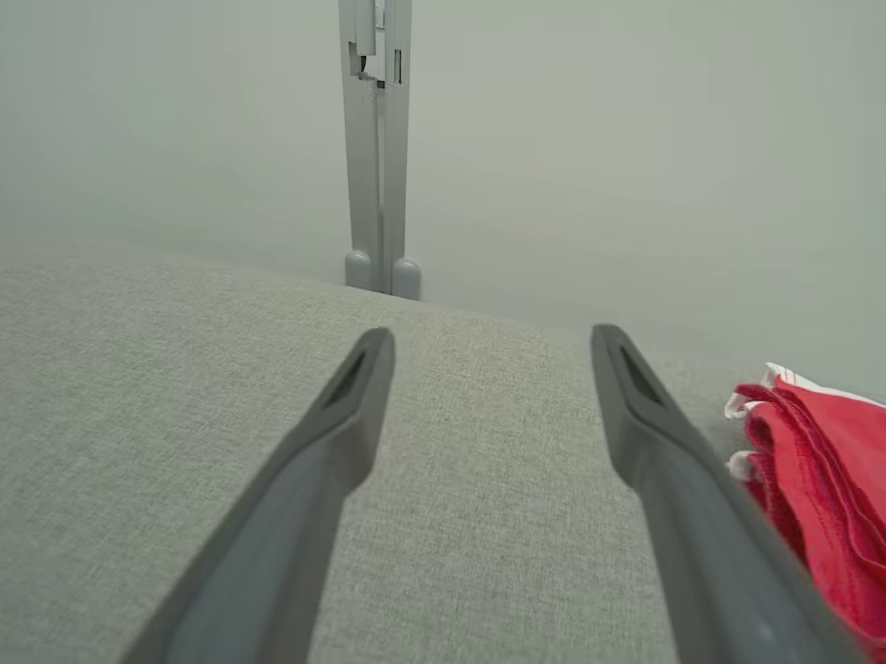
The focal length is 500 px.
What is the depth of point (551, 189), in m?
0.590
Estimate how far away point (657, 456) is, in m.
0.077
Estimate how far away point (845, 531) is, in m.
0.189
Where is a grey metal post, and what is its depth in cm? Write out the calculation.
Position in the image: (378, 124)
Opposite edges: (345, 122), (408, 121)
Size in pixels = sqrt((408 - 345)^2 + (122 - 121)^2) = 63 px
Real size ≈ 7.9 cm
Depth = focal length * real size / size in pixels = 500 * 7.9 / 63 = 62.7 cm
